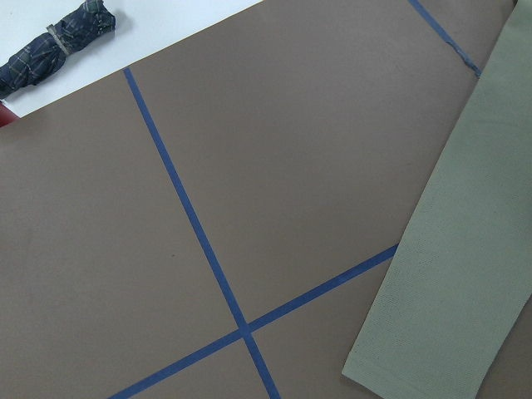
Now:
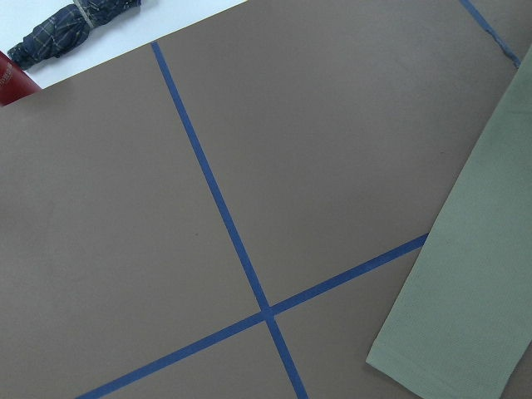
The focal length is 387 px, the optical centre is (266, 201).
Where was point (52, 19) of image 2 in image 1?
[27, 48]
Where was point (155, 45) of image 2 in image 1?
[128, 71]
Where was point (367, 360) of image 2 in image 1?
[343, 372]
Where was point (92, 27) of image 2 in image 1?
[68, 53]
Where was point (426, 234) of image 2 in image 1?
[396, 245]
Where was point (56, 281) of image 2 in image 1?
[36, 309]
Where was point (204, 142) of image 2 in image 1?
[178, 164]
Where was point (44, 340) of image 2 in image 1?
[26, 368]
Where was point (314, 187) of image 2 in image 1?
[286, 203]
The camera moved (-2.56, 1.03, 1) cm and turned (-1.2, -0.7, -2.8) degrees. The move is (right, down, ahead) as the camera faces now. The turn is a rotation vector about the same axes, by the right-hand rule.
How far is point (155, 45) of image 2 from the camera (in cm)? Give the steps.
Same point in image 1: (128, 71)
Lens distortion: small
Without the rotation = (128, 71) rotated by (1.2, 0.7, 2.8) degrees = (139, 56)
Parallax in x = 139 − 155 = -16 px
Pixels from centre = 139 − 266 = -127 px
Depth = (focal length × move right − pixels from centre × move ahead) ÷ parallax = (387 × (-2.56) − (-127) × 1) ÷ (-16) = (-990.72 − (-127)) ÷ (-16) = -863.72 ÷ (-16) = 54.0 cm
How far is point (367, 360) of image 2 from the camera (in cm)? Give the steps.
Same point in image 1: (343, 372)
Lens distortion: small
Without the rotation = (343, 372) rotated by (1.2, 0.7, 2.8) degrees = (339, 366)
Parallax in x = 339 − 367 = -28 px
Pixels from centre = 339 − 266 = 73 px
Depth = (focal length × move right − pixels from centre × move ahead) ÷ parallax = (387 × (-2.56) − 73 × 1) ÷ (-28) = (-990.72 − 73) ÷ (-28) = -1063.72 ÷ (-28) = 38.0 cm
